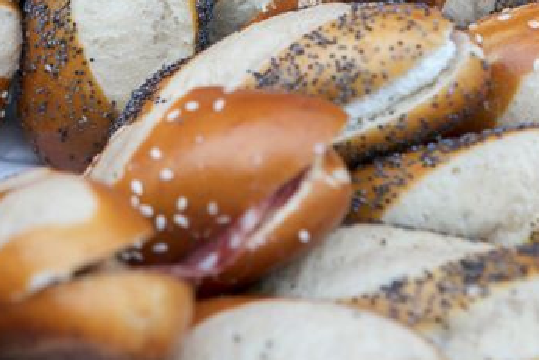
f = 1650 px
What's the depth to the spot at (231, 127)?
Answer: 39.5cm
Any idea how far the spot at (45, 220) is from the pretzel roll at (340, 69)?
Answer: 9.6cm
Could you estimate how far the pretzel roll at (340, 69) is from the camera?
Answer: 42.0cm
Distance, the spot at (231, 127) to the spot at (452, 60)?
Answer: 6.9cm
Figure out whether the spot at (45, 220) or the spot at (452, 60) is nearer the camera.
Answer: the spot at (45, 220)
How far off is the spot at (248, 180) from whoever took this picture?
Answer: 39.1cm
